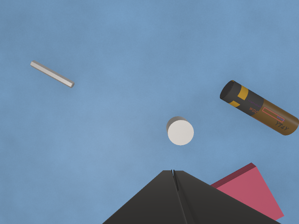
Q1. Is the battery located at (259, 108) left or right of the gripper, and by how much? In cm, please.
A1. Roughly 7 cm right for the battery located at (259, 108).

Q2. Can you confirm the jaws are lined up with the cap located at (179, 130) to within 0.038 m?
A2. yes

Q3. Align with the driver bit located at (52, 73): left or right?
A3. I'd say left.

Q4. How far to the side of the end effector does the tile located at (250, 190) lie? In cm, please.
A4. 8 cm right, roughly.

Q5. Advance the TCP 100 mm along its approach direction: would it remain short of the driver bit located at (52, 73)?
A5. no

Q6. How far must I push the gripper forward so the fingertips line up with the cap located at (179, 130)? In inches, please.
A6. Approximately 2 in.

